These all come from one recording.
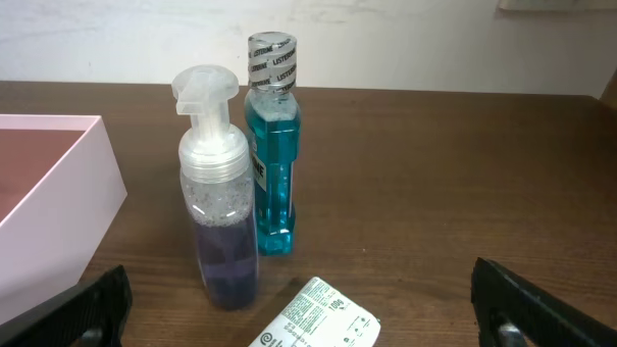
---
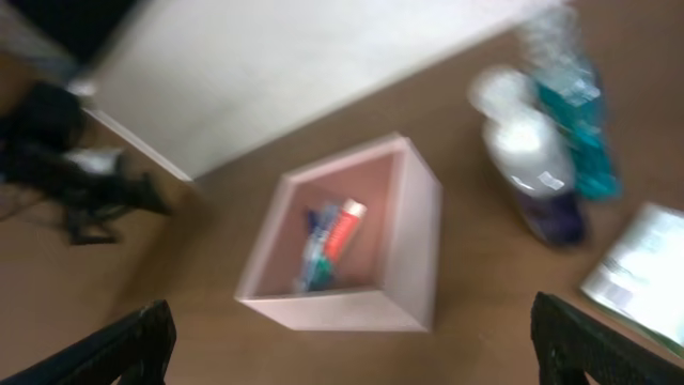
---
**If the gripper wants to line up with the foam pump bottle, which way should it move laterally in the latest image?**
right

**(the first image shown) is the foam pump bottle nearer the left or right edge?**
left

